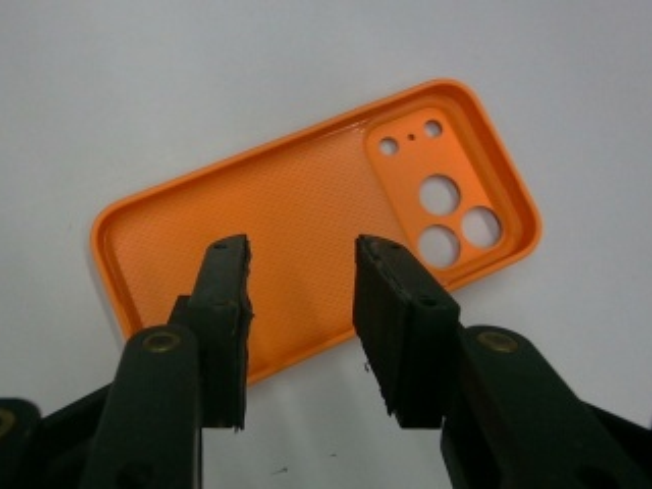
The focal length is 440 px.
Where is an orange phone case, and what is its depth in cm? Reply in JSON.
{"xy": [322, 188], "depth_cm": 17.2}
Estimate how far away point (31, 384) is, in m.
0.152
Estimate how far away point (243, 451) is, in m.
0.155
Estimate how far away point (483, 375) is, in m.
0.062
